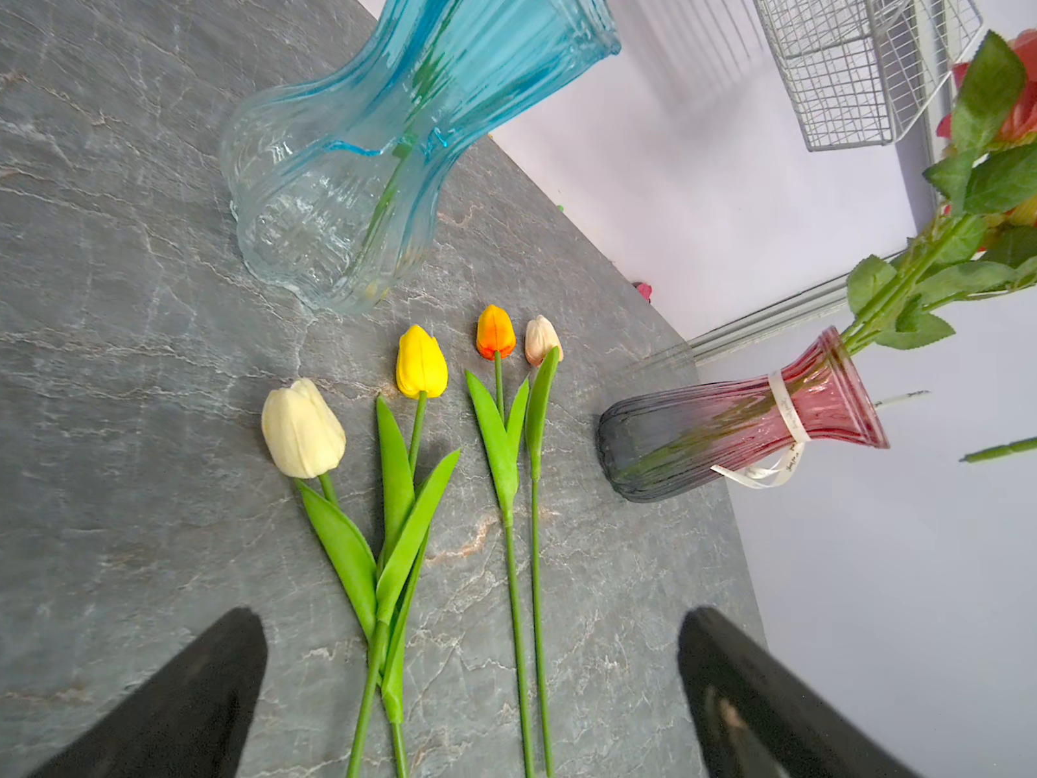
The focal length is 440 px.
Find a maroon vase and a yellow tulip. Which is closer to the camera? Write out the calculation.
Maroon vase: at (673, 433), depth ≈ 41.9 cm
Yellow tulip: at (422, 374), depth ≈ 27.9 cm
Compare the depths: 27.9 < 41.9
Closer: yellow tulip
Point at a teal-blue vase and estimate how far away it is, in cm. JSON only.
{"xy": [339, 150], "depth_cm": 19.6}
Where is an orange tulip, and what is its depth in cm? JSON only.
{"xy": [495, 333], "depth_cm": 35.3}
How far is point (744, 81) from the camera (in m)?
0.508
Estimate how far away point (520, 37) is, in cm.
15.5
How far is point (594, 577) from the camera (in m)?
0.383
